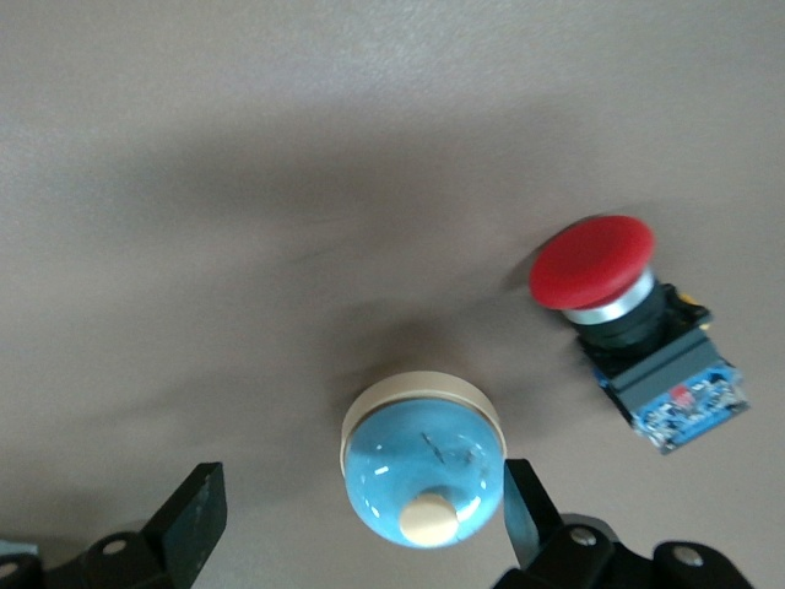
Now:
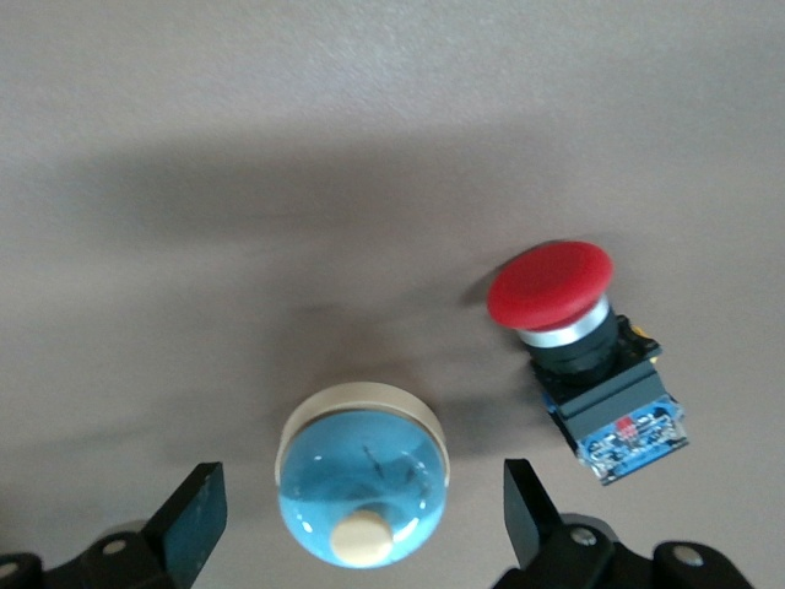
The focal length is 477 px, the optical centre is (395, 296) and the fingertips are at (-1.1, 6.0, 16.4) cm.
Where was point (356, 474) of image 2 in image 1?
[417, 460]
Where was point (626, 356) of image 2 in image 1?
[675, 325]
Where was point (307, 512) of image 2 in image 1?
[374, 498]
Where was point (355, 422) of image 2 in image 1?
[411, 411]
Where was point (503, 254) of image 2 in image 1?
[542, 235]
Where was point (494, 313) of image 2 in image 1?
[538, 295]
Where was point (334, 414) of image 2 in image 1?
[390, 404]
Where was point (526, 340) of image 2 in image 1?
[572, 318]
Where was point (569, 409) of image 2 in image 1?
[621, 382]
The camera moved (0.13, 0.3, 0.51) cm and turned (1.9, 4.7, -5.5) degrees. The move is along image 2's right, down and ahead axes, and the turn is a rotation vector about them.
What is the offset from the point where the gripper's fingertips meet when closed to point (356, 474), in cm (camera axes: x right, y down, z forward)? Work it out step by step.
Match in image 1: (417, 460)
Lens distortion: small
With the camera's turn undone = (417, 460) rotated by (-1.9, -4.7, 5.5) degrees = (361, 478)
Parallax in x = 361 - 356 = 5 px, too small to triangulate
Depth by eye ≈ 15.1 cm
Right of the camera = (x - centre x) × depth / focal length = (356 - 395) × 15.1 / 477 = -1.2 cm
Down from the camera = (y - centre y) × depth / focal length = (474 - 296) × 15.1 / 477 = 5.6 cm
Offset = (right, down, depth) - fingertips = (-1.2, 5.6, 15.1) - (-1.1, 6.0, 16.4) = (-0.1, -0.4, -1.3) cm
Between the fingers? yes
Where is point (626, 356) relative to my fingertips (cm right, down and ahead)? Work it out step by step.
Match in image 1: (675, 325)
Lens distortion: small
With the camera's turn undone = (675, 325) rotated by (-1.9, -4.7, 5.5) degrees = (621, 363)
Parallax in y = 363 - 356 = 7 px, too small to triangulate
Depth by eye ≈ 14.9 cm
Right of the camera = (x - centre x) × depth / focal length = (626 - 395) × 14.9 / 477 = 7.2 cm
Down from the camera = (y - centre y) × depth / focal length = (356 - 296) × 14.9 / 477 = 1.9 cm
Offset = (right, down, depth) - fingertips = (7.2, 1.9, 14.9) - (-1.1, 6.0, 16.4) = (8.3, -4.1, -1.5) cm
Between the fingers? no
